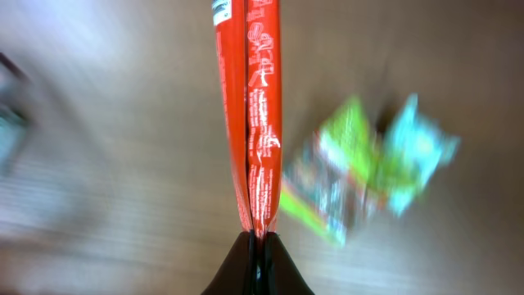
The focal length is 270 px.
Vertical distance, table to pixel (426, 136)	3.6 centimetres
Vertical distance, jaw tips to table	25.9 centimetres
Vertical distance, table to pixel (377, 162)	3.0 centimetres
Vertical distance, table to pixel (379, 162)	2.9 centimetres
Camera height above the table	34.4 centimetres
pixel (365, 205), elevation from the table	4.0 centimetres
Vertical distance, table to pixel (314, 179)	2.5 centimetres
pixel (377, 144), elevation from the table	1.9 centimetres
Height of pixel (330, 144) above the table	3.6 centimetres
